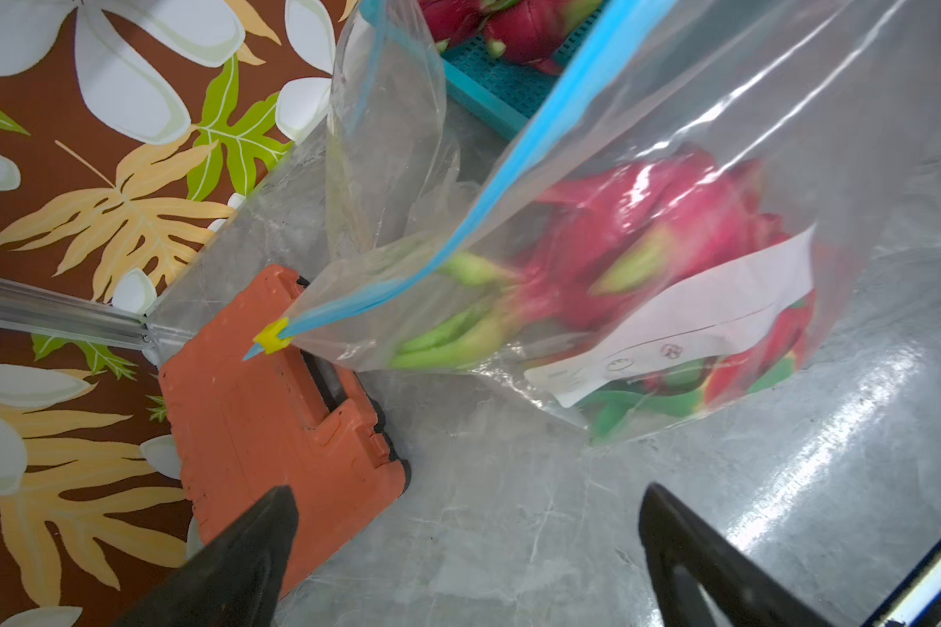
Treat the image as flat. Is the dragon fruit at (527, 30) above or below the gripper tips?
above
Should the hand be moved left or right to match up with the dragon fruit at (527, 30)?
right
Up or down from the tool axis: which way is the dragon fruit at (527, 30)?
up
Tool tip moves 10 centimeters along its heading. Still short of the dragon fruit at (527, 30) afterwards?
yes
